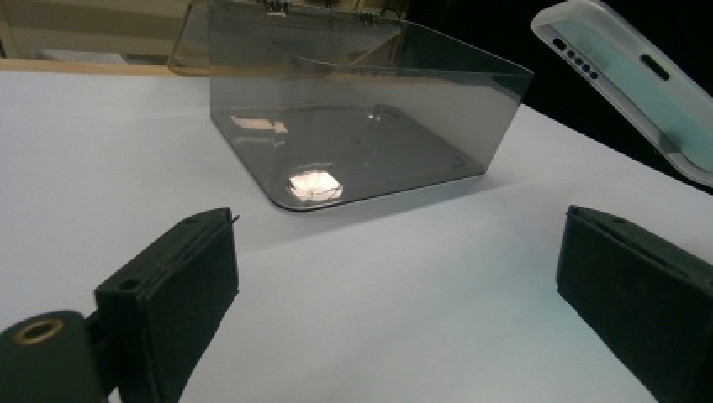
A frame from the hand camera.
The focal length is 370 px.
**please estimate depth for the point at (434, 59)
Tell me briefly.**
15.1 inches, roughly.

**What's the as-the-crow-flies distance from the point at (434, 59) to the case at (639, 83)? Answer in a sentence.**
I get 8.4 inches.

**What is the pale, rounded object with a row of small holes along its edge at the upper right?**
It looks like a phone in a translucent case.

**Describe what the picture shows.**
A see-through grey plastic container with its lid open sits on a white surface between two dark gripper fingers, with part of a phone-like object in a pale case at the upper right.

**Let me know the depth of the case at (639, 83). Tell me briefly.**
About 8.0 inches.

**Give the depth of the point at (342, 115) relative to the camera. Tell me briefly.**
Estimated at 8.4 inches.

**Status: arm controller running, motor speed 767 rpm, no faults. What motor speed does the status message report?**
The reported motor speed is 767 rpm.

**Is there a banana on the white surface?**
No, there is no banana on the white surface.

